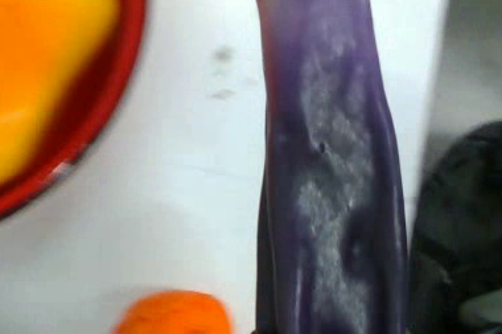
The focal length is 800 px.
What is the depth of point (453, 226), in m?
0.831
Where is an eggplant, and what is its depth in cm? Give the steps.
Position in the image: (330, 242)
Edge pixels: (268, 232), (404, 222)
Size in the image = √((404 − 268)² + (232 − 222)²) = 136 px
Physical size ≈ 3.0 cm
Depth = focal length × physical size / size in the image = 800 × 3.0 / 136 = 17.6 cm
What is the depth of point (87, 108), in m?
0.370
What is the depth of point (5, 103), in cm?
33.5
